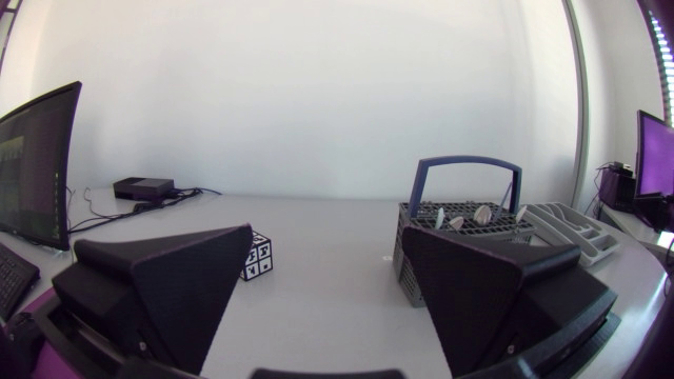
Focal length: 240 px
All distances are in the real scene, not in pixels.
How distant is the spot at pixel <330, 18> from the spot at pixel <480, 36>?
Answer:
About 61.8 cm.
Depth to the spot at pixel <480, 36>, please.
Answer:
About 71.0 cm.
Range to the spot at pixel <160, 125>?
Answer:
About 75.0 cm.
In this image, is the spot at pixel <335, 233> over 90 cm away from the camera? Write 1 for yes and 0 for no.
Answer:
0
